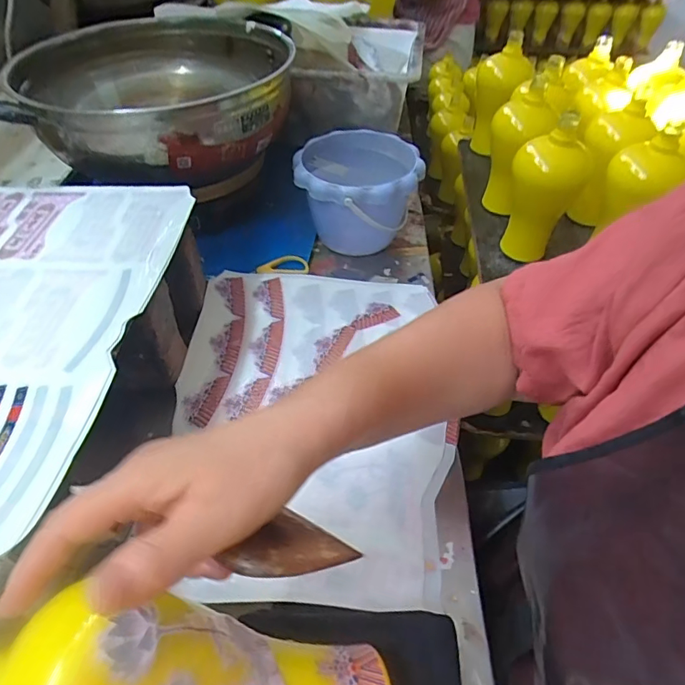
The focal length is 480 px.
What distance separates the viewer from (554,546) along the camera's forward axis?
25.1 cm

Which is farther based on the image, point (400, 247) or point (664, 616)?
point (400, 247)

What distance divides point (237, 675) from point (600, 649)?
0.163 metres

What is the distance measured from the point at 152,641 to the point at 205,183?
486mm

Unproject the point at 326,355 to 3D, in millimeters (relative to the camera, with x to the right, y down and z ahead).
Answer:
(-17, 14, 517)

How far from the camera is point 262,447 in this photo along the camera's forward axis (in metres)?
0.222

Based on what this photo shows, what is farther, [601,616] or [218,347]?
[218,347]

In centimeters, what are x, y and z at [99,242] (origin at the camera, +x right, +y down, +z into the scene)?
(-21.8, -9.0, 43.0)

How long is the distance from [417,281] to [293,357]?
7.65 inches

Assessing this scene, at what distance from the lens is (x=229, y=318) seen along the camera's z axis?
55.0 cm

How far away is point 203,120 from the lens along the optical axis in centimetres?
49.7

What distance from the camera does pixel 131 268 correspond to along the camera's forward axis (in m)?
0.408

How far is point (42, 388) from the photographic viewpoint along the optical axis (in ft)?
1.071

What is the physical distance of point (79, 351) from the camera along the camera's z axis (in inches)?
13.69

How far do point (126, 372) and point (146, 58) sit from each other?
0.509 meters

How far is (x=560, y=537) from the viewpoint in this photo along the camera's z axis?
0.816 ft

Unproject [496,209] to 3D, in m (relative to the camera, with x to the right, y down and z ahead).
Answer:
(0.275, -0.236, 0.854)

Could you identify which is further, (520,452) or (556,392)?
(520,452)

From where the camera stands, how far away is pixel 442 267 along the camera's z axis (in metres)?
1.311

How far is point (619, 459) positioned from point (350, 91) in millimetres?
685

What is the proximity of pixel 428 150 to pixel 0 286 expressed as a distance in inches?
69.32

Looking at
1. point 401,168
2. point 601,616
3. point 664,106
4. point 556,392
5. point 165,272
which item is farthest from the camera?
point 664,106

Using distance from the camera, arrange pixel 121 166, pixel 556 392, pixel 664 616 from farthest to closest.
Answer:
pixel 121 166
pixel 556 392
pixel 664 616
